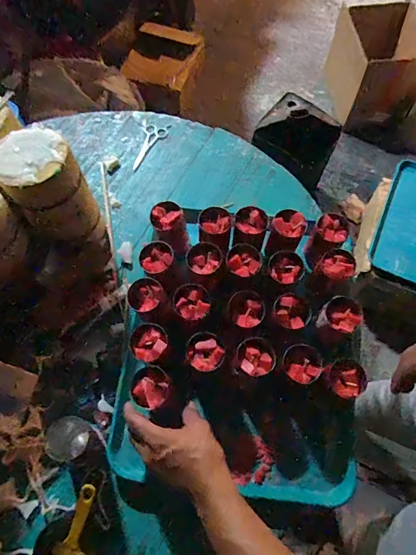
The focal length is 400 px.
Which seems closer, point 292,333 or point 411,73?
point 292,333

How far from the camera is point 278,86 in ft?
6.309

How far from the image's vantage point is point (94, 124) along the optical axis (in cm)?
84.7

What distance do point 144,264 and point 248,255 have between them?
0.156 metres

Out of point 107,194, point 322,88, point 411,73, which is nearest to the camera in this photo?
point 107,194

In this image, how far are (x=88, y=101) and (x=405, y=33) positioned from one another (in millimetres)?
1241

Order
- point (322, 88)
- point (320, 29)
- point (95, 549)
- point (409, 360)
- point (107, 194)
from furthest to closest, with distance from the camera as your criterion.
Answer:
point (320, 29) → point (322, 88) → point (107, 194) → point (95, 549) → point (409, 360)

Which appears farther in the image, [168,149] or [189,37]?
[189,37]

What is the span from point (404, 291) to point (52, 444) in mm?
1059

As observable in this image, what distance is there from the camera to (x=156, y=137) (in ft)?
2.698

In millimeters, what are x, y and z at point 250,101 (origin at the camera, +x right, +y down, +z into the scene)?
(208, -860, 1943)

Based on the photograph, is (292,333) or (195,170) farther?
(195,170)

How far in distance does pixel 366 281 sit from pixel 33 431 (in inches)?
39.69

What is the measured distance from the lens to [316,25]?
6.953ft

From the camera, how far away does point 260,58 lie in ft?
6.995

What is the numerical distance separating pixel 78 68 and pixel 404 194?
122.0cm

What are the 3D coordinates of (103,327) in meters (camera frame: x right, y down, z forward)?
(-0.169, 0.082, 0.644)

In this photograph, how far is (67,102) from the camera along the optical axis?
55.89 inches

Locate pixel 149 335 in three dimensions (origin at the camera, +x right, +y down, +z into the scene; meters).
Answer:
(-0.080, 0.080, 0.547)

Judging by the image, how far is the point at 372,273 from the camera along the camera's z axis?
1216 millimetres

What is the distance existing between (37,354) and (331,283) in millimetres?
462

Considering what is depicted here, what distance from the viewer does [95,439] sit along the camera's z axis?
0.583 meters

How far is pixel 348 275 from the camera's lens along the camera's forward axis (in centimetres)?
58.5
